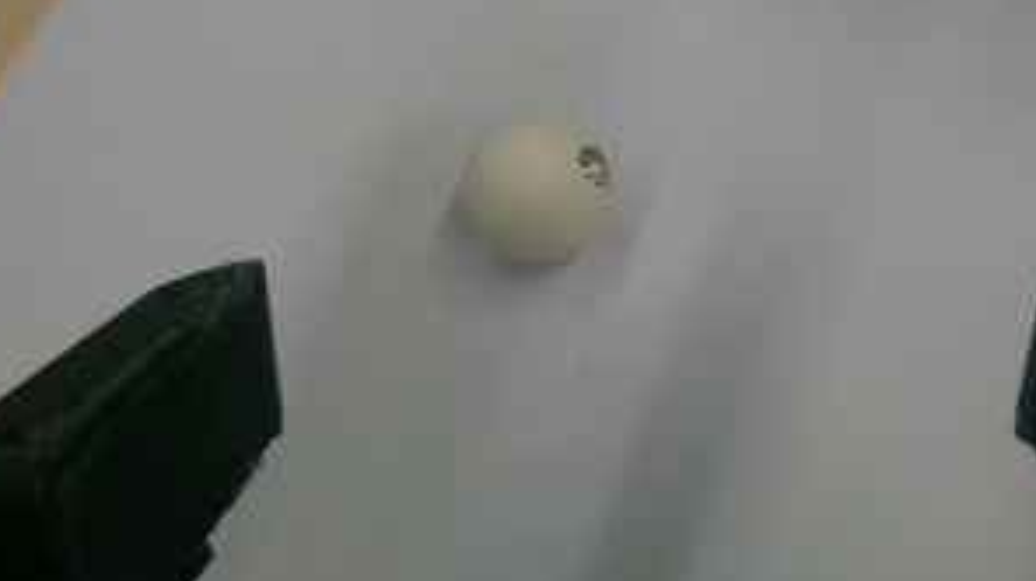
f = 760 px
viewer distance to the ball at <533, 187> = 19.5 centimeters
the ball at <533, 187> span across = 3.7 centimeters
